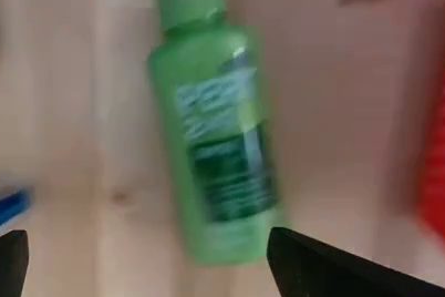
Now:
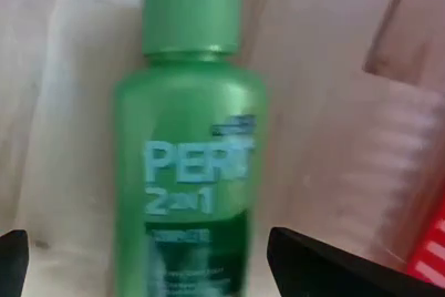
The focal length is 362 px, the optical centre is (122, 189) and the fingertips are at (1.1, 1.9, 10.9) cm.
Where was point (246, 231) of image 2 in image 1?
[266, 137]
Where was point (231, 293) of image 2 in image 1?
[269, 187]
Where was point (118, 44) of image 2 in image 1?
[145, 35]
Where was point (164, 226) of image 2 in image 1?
[201, 145]
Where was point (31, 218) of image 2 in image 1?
[110, 177]
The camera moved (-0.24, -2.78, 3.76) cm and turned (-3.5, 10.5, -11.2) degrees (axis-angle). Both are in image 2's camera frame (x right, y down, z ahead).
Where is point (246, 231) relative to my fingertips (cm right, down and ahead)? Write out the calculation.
In image 1: (266, 137)
Lens distortion: small
With the camera's turn undone = (266, 137) rotated by (3.5, -10.5, 11.2) degrees = (204, 139)
Parallax in y = 139 - 231 = -92 px
Pixels from centre = 139 - 189 = -50 px
Depth = (focal length * move down - pixels from centre * move ahead) / parallax = (362 * (-2.78) - (-50) * 3.76) / (-92) = (-1006.36 - (-188)) / (-92) = -818.36 / (-92) = 8.9 cm
Right of the camera = (x - centre x) * depth / focal length = (246 - 122) * 8.9 / 362 = 3.0 cm
Down from the camera = (y - centre y) * depth / focal length = (231 - 189) * 8.9 / 362 = 1.0 cm
Offset = (right, down, depth) - fingertips = (3.0, 1.0, 8.9) - (1.1, 1.9, 10.9) = (1.9, -0.9, -2.0) cm
Would closing now pinch that exact spot? maybe
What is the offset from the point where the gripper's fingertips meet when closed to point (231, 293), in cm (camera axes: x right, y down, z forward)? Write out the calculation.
In image 1: (269, 187)
Lens distortion: small
With the camera's turn undone = (269, 187) rotated by (3.5, -10.5, 11.2) degrees = (197, 186)
Parallax in y = 186 - 293 = -107 px
Pixels from centre = 186 - 189 = -3 px
Depth = (focal length * move down - pixels from centre * move ahead) / parallax = (362 * (-2.78) - (-3) * 3.76) / (-107) = (-1006.36 - (-11.28)) / (-107) = -995.08 / (-107) = 9.3 cm
Right of the camera = (x - centre x) * depth / focal length = (231 - 122) * 9.3 / 362 = 2.8 cm
Down from the camera = (y - centre y) * depth / focal length = (293 - 189) * 9.3 / 362 = 2.7 cm
Offset = (right, down, depth) - fingertips = (2.8, 2.7, 9.3) - (1.1, 1.9, 10.9) = (1.7, 0.8, -1.6) cm
Would closing now pinch that exact spot? yes
